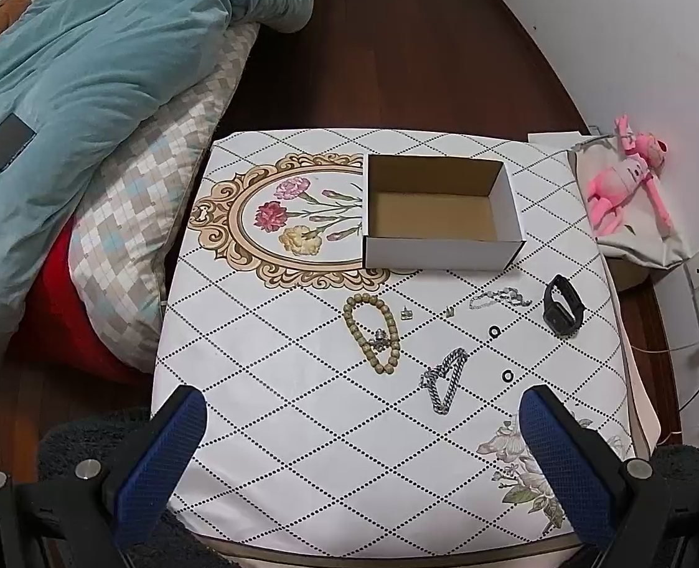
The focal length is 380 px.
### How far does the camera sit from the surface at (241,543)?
32.0 centimetres.

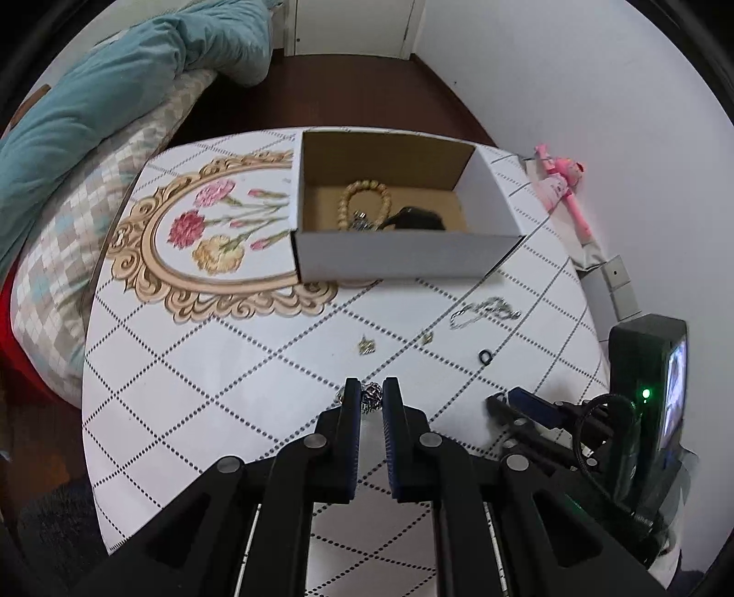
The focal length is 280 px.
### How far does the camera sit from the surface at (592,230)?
62.5 centimetres.

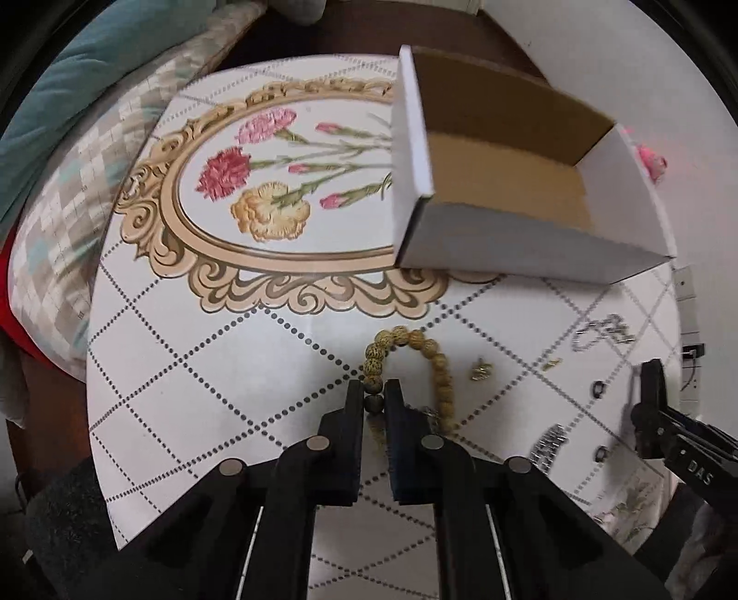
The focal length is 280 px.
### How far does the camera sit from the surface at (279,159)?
16.8 centimetres.

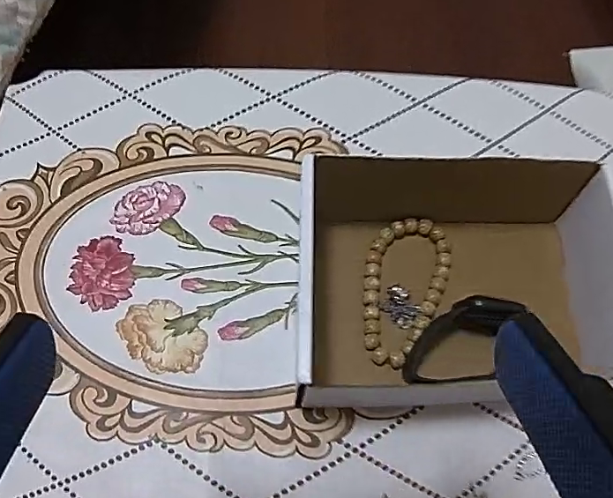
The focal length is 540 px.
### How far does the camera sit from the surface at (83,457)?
26.9 centimetres.

